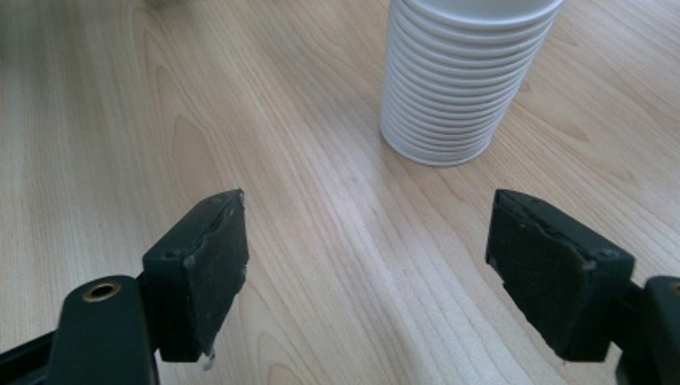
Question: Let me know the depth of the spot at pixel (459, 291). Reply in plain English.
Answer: Along the camera's viewing axis, the spot at pixel (459, 291) is 173 mm out.

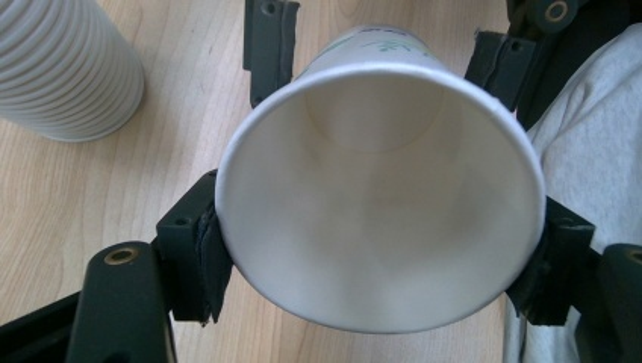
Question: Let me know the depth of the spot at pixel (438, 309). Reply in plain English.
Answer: Along the camera's viewing axis, the spot at pixel (438, 309) is 85 mm out.

